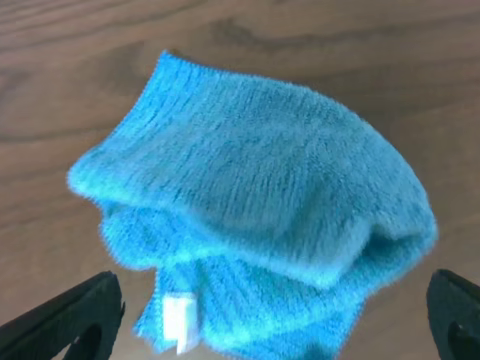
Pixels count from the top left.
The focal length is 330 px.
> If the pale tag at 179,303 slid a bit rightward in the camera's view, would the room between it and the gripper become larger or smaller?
smaller
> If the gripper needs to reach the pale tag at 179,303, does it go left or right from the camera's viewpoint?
left
